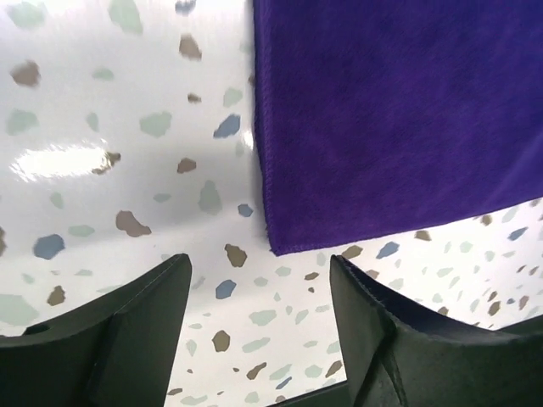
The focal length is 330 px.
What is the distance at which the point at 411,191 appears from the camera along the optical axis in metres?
0.22

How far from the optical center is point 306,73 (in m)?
0.16

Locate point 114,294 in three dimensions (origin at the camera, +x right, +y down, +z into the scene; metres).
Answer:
(-0.047, 0.026, 0.096)

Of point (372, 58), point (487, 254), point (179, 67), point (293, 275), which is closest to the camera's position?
point (179, 67)

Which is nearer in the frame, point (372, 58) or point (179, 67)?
point (179, 67)

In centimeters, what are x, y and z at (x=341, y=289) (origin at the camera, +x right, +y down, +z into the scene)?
(2.4, 3.1, 12.3)

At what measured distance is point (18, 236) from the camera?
0.523 ft

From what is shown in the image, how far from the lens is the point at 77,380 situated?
63mm

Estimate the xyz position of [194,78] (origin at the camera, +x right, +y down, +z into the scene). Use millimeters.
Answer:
(-38, -60, 154)

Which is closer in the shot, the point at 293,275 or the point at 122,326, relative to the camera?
the point at 122,326

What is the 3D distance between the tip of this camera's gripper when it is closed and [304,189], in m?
0.06

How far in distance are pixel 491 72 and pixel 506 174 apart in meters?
0.08

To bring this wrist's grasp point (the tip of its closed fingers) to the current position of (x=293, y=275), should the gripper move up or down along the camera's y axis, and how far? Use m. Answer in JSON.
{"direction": "down", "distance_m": 0.023}

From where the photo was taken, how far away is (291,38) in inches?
6.09

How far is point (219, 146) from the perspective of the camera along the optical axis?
171mm

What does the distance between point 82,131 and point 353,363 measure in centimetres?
14.7

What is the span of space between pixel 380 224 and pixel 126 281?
162 millimetres

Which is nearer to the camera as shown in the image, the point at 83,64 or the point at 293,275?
the point at 83,64

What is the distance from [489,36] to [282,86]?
12.7 cm

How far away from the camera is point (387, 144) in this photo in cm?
19.6

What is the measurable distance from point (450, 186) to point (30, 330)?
0.24 m

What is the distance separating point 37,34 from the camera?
0.13 m

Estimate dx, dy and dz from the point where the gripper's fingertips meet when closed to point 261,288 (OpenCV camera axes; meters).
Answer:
(-0.002, 0.031, 0.073)

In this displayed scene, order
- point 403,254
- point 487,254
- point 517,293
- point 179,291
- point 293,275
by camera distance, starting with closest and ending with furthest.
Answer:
point 179,291, point 293,275, point 403,254, point 487,254, point 517,293

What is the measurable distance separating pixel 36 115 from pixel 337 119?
141 millimetres

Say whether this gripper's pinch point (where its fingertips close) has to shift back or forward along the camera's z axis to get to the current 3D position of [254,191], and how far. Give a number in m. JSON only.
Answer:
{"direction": "forward", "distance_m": 0.040}

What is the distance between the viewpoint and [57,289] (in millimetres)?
177
